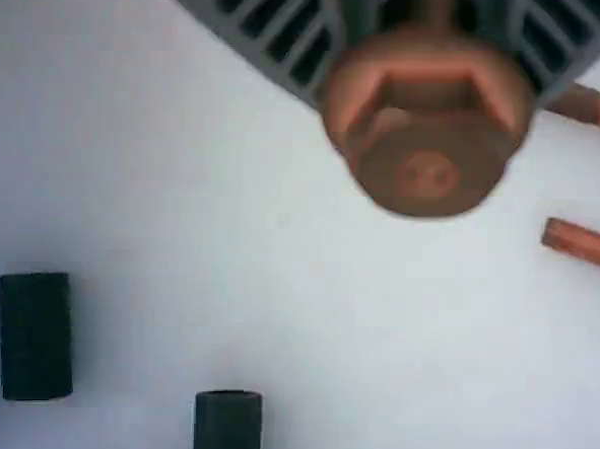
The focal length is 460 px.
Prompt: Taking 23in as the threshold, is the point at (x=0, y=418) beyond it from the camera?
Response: no

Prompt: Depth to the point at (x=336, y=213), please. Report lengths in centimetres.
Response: Depth: 28.3cm.

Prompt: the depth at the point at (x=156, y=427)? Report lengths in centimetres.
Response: Estimated at 28.4cm.

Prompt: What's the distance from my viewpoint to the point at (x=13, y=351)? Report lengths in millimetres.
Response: That's 258mm.

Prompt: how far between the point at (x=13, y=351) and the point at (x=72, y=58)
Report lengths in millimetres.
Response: Looks like 178mm.

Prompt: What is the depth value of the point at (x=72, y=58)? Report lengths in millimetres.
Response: 290mm from the camera.

